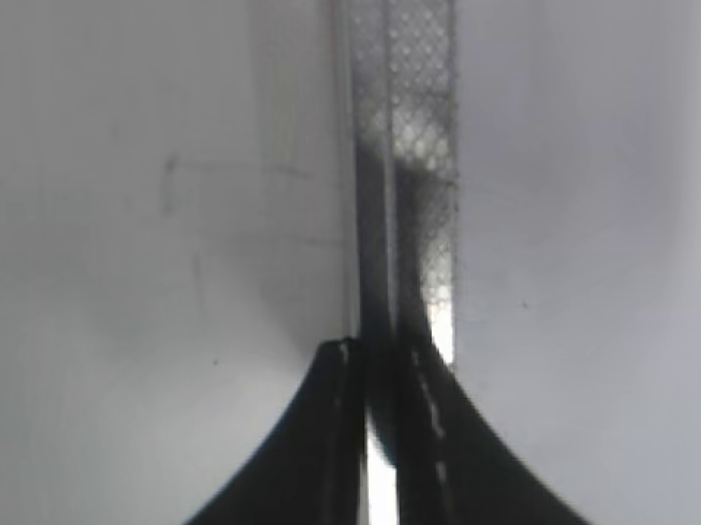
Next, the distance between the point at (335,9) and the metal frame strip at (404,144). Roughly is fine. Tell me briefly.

Close to 1 inch.

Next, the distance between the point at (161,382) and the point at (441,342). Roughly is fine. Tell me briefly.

Close to 2 inches.

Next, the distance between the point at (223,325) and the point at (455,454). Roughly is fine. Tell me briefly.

Close to 2 inches.

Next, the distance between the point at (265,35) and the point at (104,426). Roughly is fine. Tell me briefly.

Close to 3 inches.

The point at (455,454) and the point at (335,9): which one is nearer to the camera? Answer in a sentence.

It's the point at (455,454).

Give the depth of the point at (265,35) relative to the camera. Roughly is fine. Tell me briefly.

4 inches, roughly.

